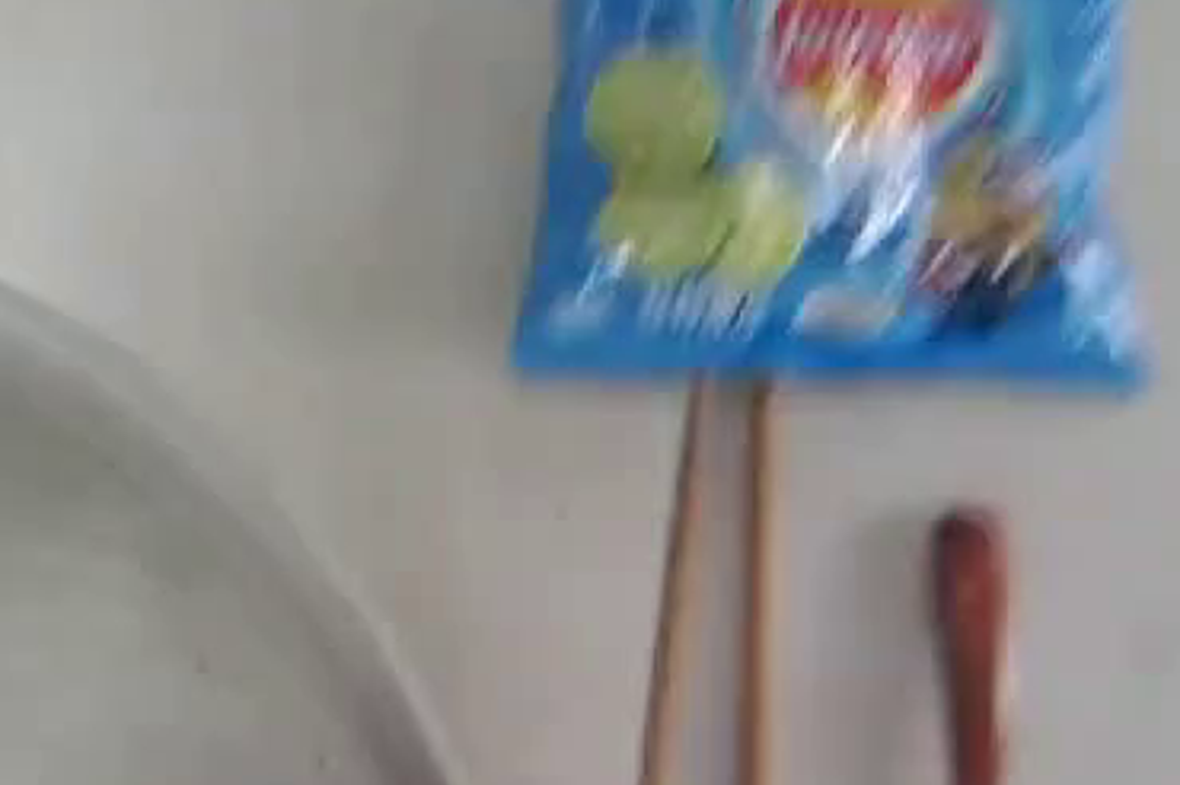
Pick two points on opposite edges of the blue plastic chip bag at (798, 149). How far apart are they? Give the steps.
Physical size: about 10.9 cm
Opposite edges: (546, 149), (1108, 149)
Apparent size = 1108 - 546 = 562 px
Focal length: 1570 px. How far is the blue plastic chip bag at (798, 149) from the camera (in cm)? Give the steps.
Depth = focal length * physical size / apparent size = 1570 * 10.9 / 562 = 30.5 cm
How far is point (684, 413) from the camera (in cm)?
32.3
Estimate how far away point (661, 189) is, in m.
0.294
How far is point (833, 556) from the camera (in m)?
0.330
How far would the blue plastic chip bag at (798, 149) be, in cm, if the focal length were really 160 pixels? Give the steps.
Depth = focal length * physical size / apparent size = 160 * 10.9 / 562 = 3.1 cm
